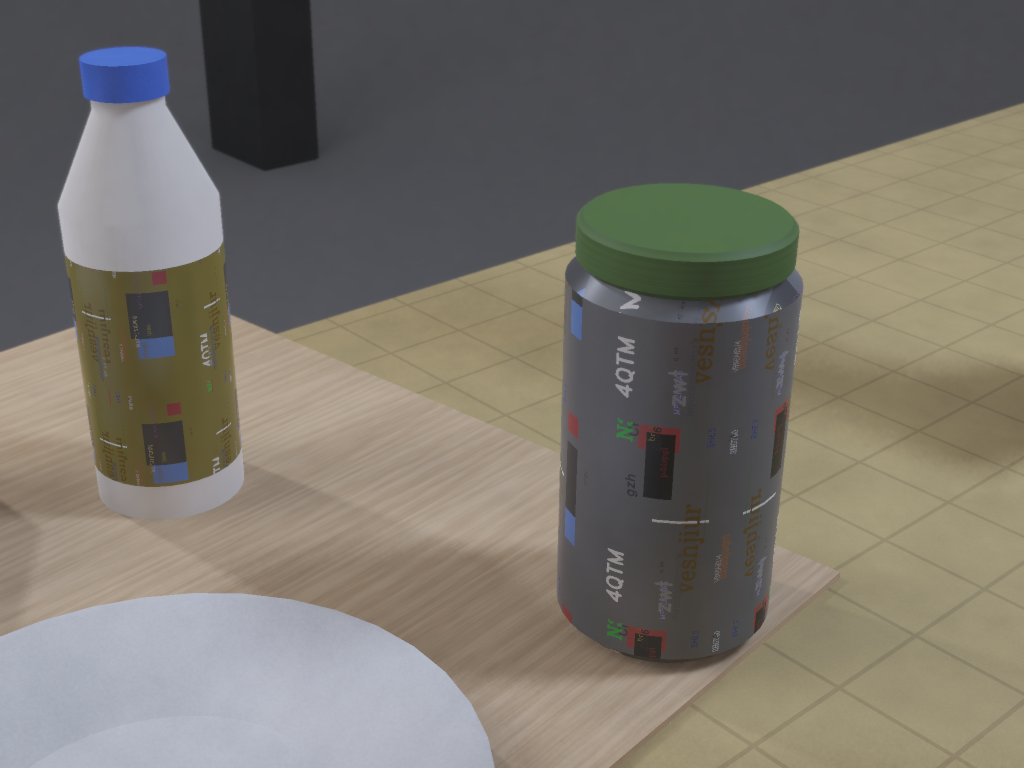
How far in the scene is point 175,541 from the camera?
530 millimetres

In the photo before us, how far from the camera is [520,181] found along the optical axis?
287.4cm

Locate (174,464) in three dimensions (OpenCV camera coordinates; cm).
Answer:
(-13.1, 3.1, 53.4)

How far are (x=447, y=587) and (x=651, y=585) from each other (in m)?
0.091

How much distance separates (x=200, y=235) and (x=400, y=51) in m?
3.549

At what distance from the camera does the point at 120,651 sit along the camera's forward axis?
44.5 centimetres

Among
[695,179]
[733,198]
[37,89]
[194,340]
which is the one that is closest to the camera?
[733,198]

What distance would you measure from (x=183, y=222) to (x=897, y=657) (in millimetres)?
294

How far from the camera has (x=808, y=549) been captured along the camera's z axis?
53.4 cm

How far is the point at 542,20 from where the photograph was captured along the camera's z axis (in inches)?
170.71

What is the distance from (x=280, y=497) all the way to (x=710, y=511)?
0.201m

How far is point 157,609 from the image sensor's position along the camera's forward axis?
45.5 centimetres

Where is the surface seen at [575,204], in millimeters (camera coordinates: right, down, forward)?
(126, -357, 2745)

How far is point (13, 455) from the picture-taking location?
23.19 inches

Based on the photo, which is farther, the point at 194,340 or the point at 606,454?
the point at 194,340

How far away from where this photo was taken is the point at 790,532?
545mm

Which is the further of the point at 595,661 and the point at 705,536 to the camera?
the point at 595,661

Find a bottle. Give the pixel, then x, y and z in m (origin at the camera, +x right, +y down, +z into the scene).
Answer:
(149, 298), at (-0.132, -0.031, 0.503)
